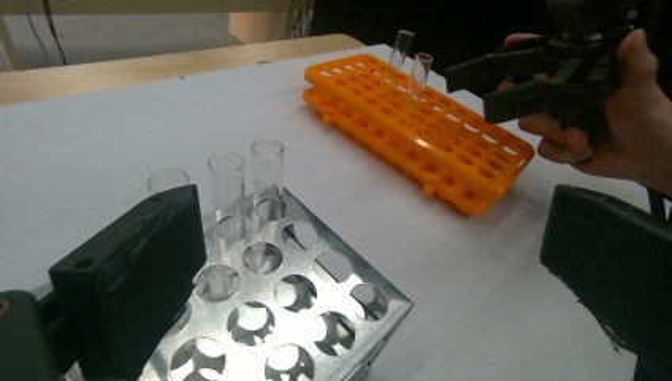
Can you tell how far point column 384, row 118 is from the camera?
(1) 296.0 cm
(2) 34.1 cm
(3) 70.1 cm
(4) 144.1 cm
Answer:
(2) 34.1 cm
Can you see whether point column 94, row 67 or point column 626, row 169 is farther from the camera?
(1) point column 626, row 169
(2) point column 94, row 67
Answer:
(2) point column 94, row 67
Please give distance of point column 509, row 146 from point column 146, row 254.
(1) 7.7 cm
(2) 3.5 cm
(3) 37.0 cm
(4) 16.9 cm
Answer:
(3) 37.0 cm
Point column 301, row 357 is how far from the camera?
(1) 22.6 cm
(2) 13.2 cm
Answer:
(2) 13.2 cm
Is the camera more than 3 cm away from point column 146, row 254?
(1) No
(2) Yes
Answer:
(2) Yes
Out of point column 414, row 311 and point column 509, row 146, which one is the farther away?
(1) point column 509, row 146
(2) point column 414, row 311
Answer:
(1) point column 509, row 146
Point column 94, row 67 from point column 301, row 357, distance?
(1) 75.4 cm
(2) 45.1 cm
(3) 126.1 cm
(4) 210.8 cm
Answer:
(2) 45.1 cm
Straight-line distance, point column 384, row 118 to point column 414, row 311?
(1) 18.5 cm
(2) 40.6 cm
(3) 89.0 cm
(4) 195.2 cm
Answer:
(1) 18.5 cm
